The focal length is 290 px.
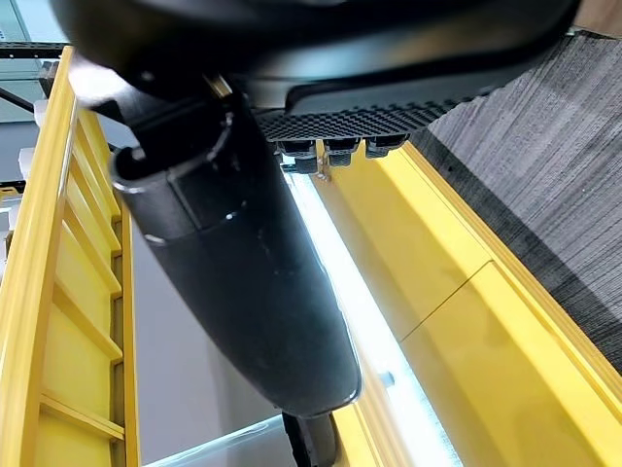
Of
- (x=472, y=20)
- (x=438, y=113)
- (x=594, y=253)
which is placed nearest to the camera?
(x=472, y=20)

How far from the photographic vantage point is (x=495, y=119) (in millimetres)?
763

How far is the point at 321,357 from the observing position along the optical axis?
0.080m

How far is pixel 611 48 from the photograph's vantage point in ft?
1.745

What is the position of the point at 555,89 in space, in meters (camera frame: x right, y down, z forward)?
(0.528, -0.329, 0.632)

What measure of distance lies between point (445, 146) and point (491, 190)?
0.677ft

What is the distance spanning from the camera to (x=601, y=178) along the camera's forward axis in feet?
1.907

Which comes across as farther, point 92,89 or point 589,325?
point 589,325

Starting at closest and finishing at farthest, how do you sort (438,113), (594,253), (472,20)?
1. (472,20)
2. (438,113)
3. (594,253)

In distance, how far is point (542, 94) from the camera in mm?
656

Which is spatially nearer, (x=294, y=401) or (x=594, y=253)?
(x=294, y=401)

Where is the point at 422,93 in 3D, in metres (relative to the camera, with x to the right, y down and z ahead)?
(0.023, -0.031, 0.061)

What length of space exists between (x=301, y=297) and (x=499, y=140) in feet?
2.917

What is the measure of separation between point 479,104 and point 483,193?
23.6 centimetres

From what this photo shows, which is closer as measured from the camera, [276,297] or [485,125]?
[276,297]

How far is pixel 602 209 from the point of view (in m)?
0.586

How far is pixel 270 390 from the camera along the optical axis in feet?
0.280

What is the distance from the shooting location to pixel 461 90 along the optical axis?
0.199 ft

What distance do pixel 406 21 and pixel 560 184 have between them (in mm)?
812

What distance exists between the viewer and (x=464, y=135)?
2.794 feet

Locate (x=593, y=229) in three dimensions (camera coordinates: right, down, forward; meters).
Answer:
(0.582, -0.028, 0.604)

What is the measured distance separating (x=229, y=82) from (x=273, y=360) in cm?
6.4

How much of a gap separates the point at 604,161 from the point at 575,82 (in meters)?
0.174
